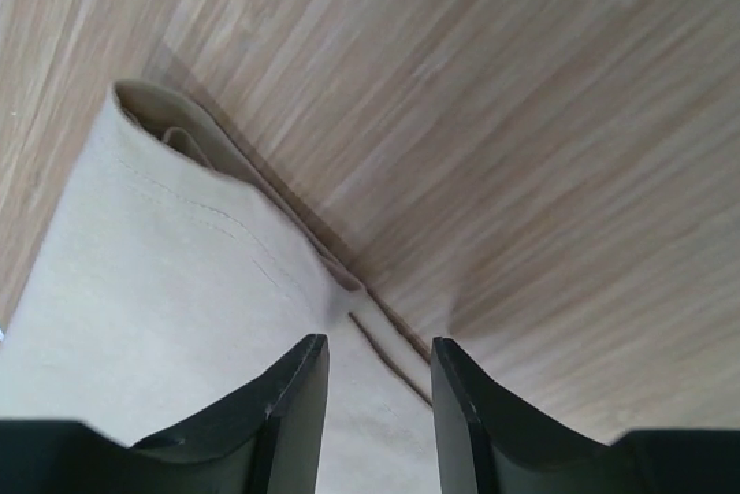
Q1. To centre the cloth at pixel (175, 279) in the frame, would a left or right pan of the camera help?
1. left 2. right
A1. 1

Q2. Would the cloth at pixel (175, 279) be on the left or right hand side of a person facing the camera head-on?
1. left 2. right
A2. 2

